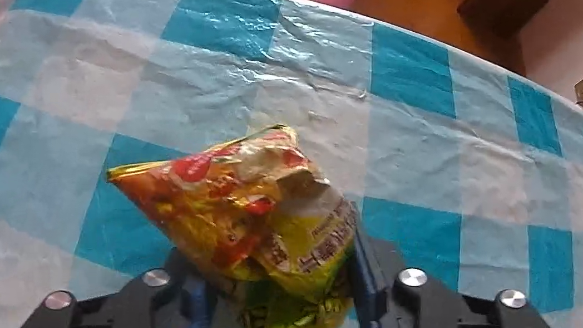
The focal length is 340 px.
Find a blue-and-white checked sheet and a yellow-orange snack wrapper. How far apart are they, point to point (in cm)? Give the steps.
Blue-and-white checked sheet: at (495, 184), depth ~ 16.9 cm
Yellow-orange snack wrapper: at (248, 206), depth ~ 8.8 cm
Offset in the image plane ~ 13.2 cm
Depth offset = 16.9 - 8.8 = 8.1 cm
Distance = sqrt(offset in the image plane**2 + depth offset**2) = sqrt(13.2**2 + 8.1**2) = 15.5 cm
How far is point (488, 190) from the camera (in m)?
0.166
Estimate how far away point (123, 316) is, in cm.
6.1
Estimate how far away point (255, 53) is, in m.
0.172
